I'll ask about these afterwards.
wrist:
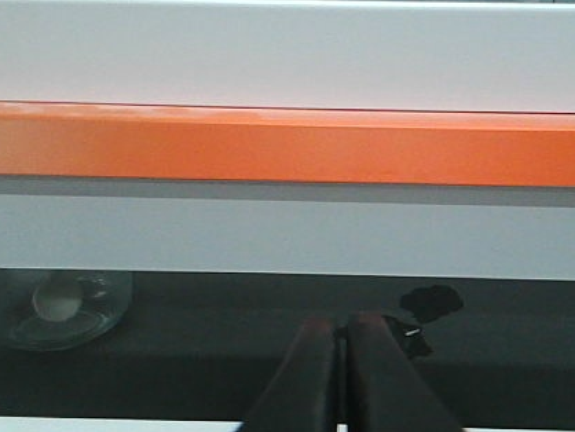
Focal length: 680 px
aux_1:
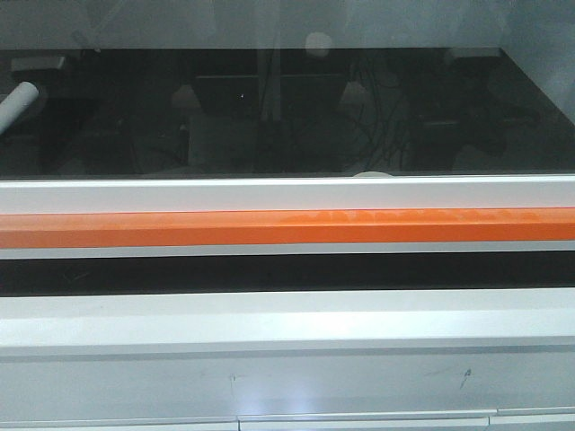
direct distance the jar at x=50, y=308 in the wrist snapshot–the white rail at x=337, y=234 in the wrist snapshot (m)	0.237
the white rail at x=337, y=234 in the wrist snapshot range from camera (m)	0.240
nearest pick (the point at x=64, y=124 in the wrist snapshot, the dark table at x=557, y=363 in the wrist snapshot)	point at x=64, y=124 in the wrist snapshot
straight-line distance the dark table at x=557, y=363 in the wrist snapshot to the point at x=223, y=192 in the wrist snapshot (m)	0.242
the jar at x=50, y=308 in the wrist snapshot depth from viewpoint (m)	0.412
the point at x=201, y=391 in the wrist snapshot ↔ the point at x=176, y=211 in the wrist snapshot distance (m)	0.143
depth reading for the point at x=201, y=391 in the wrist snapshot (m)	0.353
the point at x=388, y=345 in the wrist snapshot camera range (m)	0.105
